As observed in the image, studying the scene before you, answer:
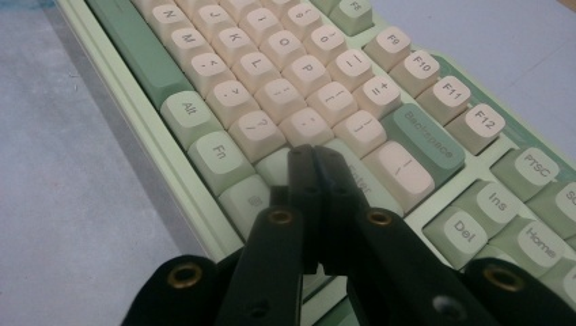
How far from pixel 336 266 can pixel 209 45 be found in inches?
4.43

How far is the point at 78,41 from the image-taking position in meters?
0.161

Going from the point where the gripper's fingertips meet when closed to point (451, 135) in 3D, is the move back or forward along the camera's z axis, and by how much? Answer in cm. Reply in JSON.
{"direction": "forward", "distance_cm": 2.1}

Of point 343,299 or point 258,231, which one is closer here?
point 258,231

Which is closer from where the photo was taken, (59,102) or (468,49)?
(59,102)

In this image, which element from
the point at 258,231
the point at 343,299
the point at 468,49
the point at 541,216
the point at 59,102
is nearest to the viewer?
the point at 258,231

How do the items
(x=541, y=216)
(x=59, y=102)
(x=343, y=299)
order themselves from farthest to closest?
(x=59, y=102) → (x=541, y=216) → (x=343, y=299)

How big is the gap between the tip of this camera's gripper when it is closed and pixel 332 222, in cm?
3.8

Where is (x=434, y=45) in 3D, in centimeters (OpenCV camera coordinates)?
(10.7, -8.6, 21.4)

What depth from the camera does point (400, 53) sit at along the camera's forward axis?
0.143m

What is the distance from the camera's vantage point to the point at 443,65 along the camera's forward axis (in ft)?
0.501

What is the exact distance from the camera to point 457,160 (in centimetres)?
11.9

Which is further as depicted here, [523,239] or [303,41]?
[303,41]

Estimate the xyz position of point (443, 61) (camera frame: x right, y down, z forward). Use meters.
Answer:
(0.082, -0.053, 0.155)

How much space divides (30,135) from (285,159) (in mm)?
117

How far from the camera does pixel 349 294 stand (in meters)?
0.076

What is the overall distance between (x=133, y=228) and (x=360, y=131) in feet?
0.333

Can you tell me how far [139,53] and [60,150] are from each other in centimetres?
5.6

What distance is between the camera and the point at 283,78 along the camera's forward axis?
13.8 cm

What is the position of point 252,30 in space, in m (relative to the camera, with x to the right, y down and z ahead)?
(-0.017, -0.065, 0.146)

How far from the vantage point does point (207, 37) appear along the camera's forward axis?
5.60 inches

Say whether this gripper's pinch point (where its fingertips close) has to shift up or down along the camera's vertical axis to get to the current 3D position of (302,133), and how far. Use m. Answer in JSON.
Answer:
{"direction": "up", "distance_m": 0.018}

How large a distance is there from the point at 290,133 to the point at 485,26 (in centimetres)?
22.2

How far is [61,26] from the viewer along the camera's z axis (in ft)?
0.540

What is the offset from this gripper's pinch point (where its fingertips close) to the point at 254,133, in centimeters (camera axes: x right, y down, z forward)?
(-2.2, -1.8, 0.3)

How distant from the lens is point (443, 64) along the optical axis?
0.503 ft
